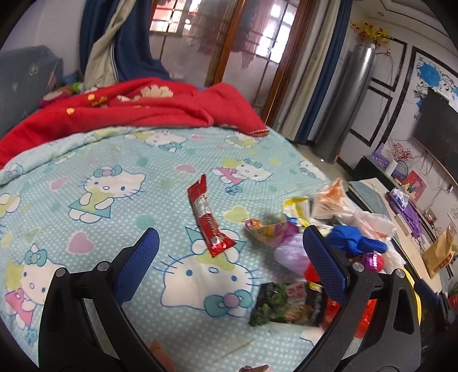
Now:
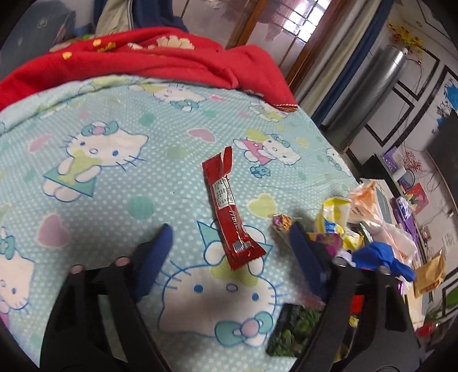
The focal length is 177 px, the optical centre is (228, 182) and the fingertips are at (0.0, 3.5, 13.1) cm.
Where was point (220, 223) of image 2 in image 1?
[201, 227]
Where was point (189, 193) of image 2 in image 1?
[178, 209]
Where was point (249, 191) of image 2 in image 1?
[224, 205]
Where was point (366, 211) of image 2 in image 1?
[334, 205]
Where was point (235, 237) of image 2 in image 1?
[211, 234]
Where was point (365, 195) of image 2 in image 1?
[332, 192]
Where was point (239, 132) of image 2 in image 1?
[216, 162]
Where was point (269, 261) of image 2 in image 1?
[244, 253]
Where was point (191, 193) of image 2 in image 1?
[180, 209]
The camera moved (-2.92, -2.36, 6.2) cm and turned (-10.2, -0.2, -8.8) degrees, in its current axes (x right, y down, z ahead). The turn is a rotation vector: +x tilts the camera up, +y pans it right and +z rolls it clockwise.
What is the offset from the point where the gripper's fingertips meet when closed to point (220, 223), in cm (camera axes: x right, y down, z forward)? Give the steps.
Match in image 1: (201, 227)
Lens distortion: small
Corrected for the turn = (201, 227) rotated by (10.2, 0.2, 8.8) degrees = (198, 190)
Parallax in y = 190 − 223 = -33 px
Pixels from centre = 190 − 182 = 8 px
Depth = (focal length × move down − pixels from centre × move ahead) ÷ parallax = (177 × (-2.36) − 8 × 6.2) ÷ (-33) = (-417.72 − 49.6) ÷ (-33) = -467.32 ÷ (-33) = 14.2 cm
Right of the camera = (x − centre x) × depth ÷ focal length = (220 − 228) × 14.2 ÷ 177 = -0.6 cm
Down from the camera = (y − centre y) × depth ÷ focal length = (223 − 182) × 14.2 ÷ 177 = 3.3 cm
From the fingertips = (right, down, depth) − fingertips = (-0.6, 3.3, 14.2) − (0.0, 3.5, 13.1) = (-0.6, -0.2, 1.1) cm
Would the fingertips close on that exact spot? maybe
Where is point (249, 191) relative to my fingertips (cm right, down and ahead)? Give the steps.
Match in image 1: (224, 205)
Lens distortion: small
Corrected for the turn = (224, 205) rotated by (10.2, 0.2, 8.8) degrees = (224, 173)
Parallax in x = 224 − 249 = -25 px
Pixels from centre = 224 − 228 = -4 px
Depth = (focal length × move right − pixels from centre × move ahead) ÷ parallax = (177 × (-2.92) − (-4) × 6.2) ÷ (-25) = (-516.84 − (-24.8)) ÷ (-25) = -492.04 ÷ (-25) = 19.7 cm
Right of the camera = (x − centre x) × depth ÷ focal length = (249 − 228) × 19.7 ÷ 177 = 2.3 cm
Down from the camera = (y − centre y) × depth ÷ focal length = (191 − 182) × 19.7 ÷ 177 = 1.0 cm
From the fingertips = (right, down, depth) − fingertips = (2.3, 1.0, 19.7) − (0.0, 3.5, 13.1) = (2.3, -2.5, 6.6) cm
Would the fingertips close on that exact spot? no
